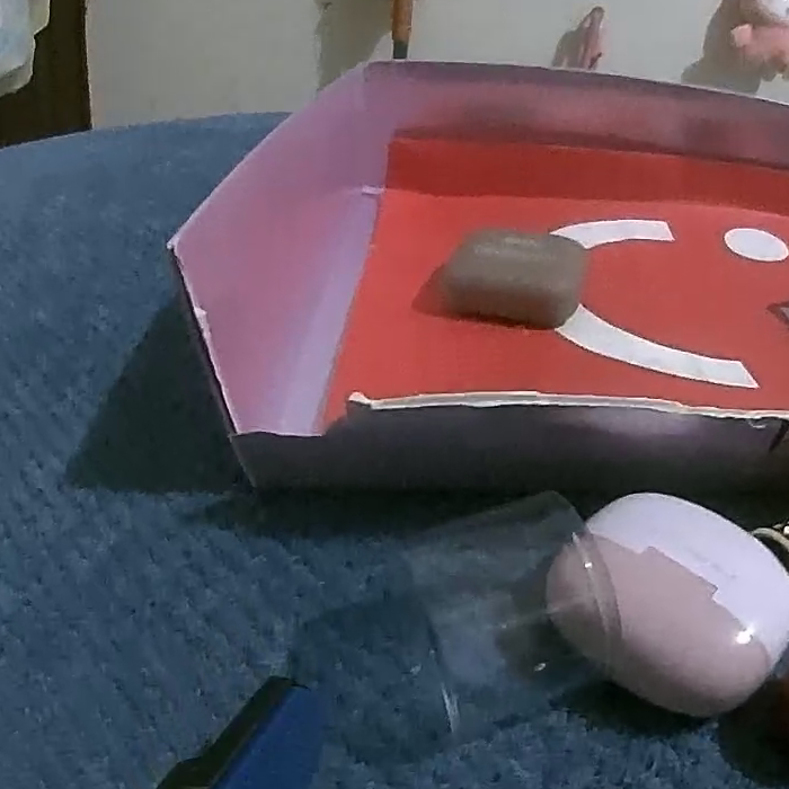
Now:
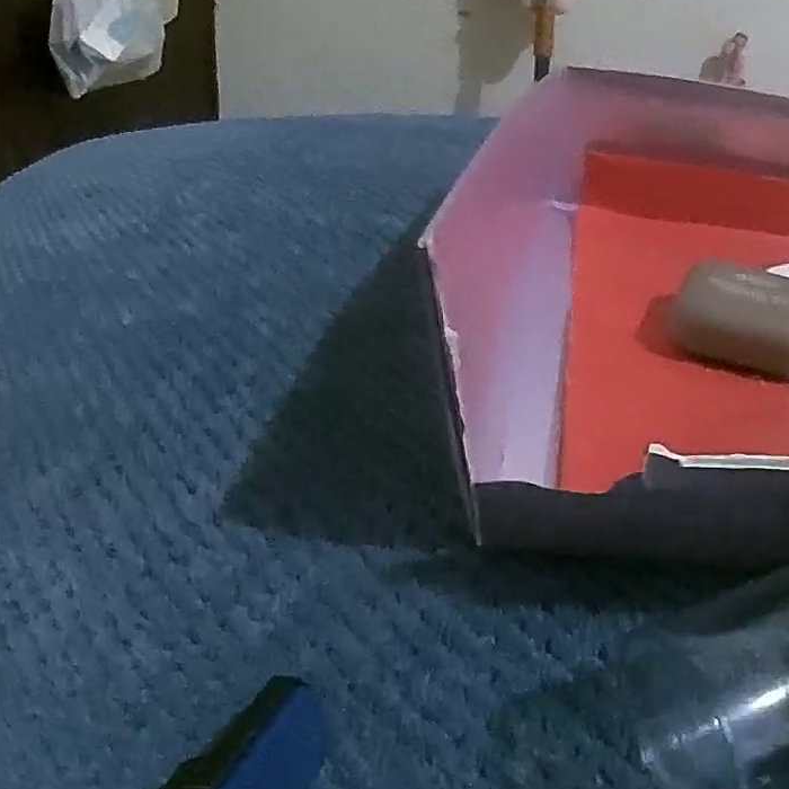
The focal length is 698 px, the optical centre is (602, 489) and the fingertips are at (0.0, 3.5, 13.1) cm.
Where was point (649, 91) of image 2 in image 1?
[453, 78]
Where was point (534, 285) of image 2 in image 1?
[329, 264]
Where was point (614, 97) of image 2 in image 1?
[416, 86]
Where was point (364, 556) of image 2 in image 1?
[168, 502]
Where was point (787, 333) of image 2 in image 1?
[545, 286]
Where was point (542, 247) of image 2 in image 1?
[344, 230]
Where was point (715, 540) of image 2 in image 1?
[456, 469]
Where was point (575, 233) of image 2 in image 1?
[377, 214]
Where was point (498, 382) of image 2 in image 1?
[281, 352]
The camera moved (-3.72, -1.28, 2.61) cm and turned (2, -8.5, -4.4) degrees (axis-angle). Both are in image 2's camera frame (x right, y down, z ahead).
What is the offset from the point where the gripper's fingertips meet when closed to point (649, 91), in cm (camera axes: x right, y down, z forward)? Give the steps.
Same point in image 1: (453, 78)
Lens distortion: too large to triangulate
Depth ≈ 27.4 cm
Right of the camera ≈ 2.1 cm
Down from the camera ≈ -17.7 cm
From the fingertips = (right, down, depth) − fingertips = (2.1, -17.7, 27.4) − (0.0, 3.5, 13.1) = (2.1, -21.2, 14.3) cm
Would the fingertips close on that exact spot? no
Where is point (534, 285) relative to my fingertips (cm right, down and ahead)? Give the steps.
Same point in image 1: (329, 264)
Lens distortion: too large to triangulate
Depth ≈ 22.6 cm
Right of the camera ≈ -2.3 cm
Down from the camera ≈ -6.8 cm
From the fingertips = (right, down, depth) − fingertips = (-2.3, -6.8, 22.6) − (0.0, 3.5, 13.1) = (-2.3, -10.3, 9.5) cm
Would the fingertips close on that exact spot? no
